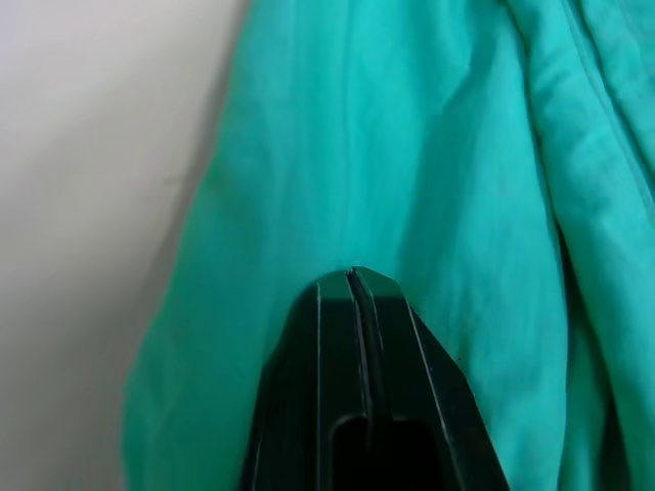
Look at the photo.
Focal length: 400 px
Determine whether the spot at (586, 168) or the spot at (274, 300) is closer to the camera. Going with the spot at (274, 300).
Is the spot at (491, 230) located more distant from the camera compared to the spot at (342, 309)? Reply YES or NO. YES.
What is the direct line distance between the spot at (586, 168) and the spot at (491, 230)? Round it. Around 3 centimeters.
